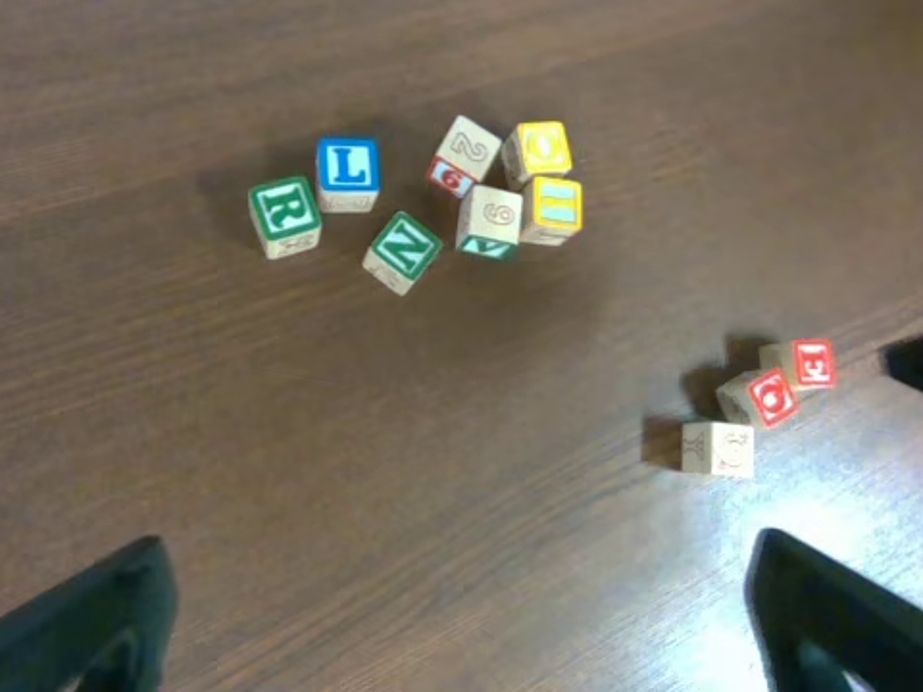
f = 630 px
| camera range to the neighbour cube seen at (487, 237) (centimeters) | 35.0 |
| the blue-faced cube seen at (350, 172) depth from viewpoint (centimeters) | 33.3 |
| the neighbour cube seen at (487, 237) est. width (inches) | 1.3 |
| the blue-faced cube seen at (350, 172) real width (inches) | 1.3 |
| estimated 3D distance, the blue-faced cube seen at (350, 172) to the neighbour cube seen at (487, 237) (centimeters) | 8.2 |
